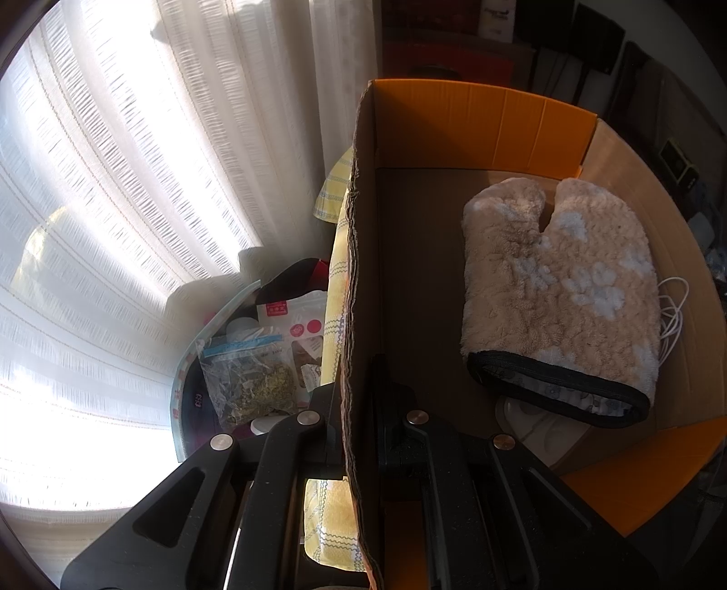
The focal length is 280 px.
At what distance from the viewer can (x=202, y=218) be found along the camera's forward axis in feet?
0.969

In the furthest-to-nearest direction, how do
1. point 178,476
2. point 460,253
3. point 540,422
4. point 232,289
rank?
point 232,289 → point 460,253 → point 540,422 → point 178,476

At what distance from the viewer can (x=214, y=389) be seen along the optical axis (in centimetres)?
38.5

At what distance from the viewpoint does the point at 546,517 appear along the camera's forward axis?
0.149 ft

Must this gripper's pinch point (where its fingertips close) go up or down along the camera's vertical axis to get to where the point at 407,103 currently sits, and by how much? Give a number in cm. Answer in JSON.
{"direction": "up", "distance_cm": 19.3}

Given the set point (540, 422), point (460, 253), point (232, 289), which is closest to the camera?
point (540, 422)

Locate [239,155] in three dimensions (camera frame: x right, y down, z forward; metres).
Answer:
(-0.155, -0.183, 0.277)

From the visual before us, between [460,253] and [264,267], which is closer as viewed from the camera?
[460,253]

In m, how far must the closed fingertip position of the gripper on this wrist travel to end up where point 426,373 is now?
0.056

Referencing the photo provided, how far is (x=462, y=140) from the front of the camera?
0.203 meters

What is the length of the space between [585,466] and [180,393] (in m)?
0.509

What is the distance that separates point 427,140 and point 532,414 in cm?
22.4

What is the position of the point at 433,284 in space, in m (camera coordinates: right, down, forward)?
(0.045, -0.016, 0.191)

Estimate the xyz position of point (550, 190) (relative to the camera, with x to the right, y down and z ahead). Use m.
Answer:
(0.184, -0.118, 0.220)

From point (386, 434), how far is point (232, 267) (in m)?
0.395

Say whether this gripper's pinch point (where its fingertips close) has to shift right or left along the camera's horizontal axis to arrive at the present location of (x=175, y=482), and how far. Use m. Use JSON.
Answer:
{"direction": "left", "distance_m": 0.047}

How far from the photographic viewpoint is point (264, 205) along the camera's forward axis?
0.368 metres

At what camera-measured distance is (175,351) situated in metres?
0.358

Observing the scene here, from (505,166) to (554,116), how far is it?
0.075 metres

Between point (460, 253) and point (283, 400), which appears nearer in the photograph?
point (460, 253)

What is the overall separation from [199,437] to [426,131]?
0.536m

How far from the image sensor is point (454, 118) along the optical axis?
0.603ft

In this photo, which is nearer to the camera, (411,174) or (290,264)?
(411,174)

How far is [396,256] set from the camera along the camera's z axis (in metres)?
0.202

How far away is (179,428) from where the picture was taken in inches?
13.46

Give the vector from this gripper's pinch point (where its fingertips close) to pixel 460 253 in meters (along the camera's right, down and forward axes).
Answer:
(0.069, -0.075, 0.068)

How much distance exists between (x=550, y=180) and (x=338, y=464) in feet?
1.007
